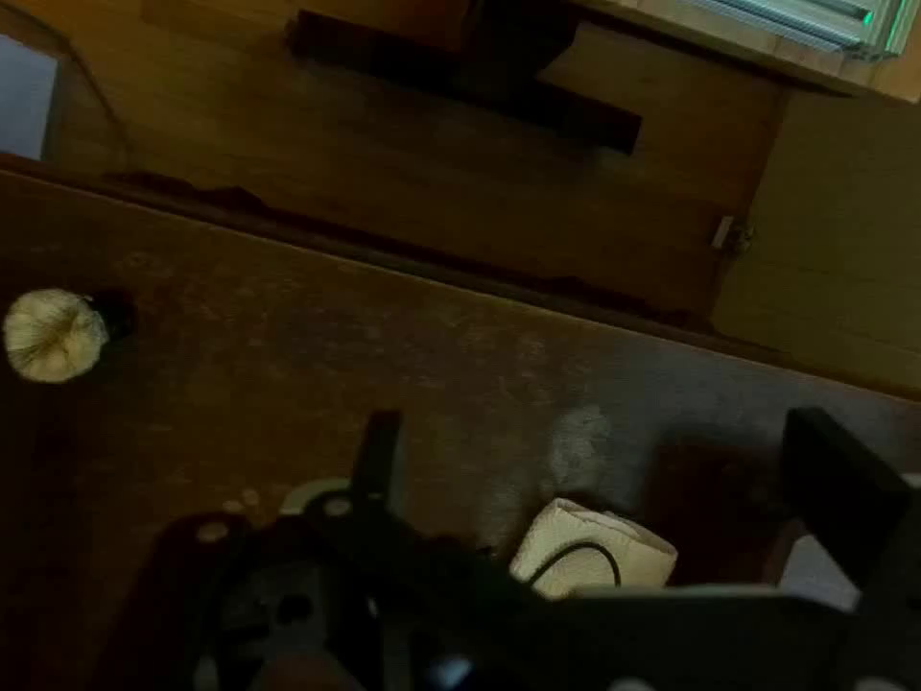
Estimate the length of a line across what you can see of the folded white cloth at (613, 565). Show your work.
True size ~ 12.8 cm
Edge pixels: (523, 537), (666, 582)
Size in the image = sqrt((666 - 523)**2 + (582 - 537)**2) = 150 px
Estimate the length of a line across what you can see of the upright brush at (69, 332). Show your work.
True size ~ 5.2 cm
Edge pixels: (69, 292), (69, 378)
Size in the image = 378 - 292 = 86 px
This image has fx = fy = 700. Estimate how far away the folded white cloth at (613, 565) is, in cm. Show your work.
Distance from the camera = focal length * true size / size in the image = 700 * 12.8 / 150 = 59.7 cm
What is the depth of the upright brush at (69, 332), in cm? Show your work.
Distance from the camera = focal length * true size / size in the image = 700 * 5.2 / 86 = 42.3 cm
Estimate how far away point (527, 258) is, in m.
1.489
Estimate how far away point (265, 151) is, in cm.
137.8
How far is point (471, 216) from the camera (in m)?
1.455
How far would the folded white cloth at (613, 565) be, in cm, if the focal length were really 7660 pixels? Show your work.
Distance from the camera = focal length * true size / size in the image = 7660 * 12.8 / 150 = 653.7 cm
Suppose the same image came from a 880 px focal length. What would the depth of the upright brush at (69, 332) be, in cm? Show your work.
Distance from the camera = focal length * true size / size in the image = 880 * 5.2 / 86 = 53.2 cm
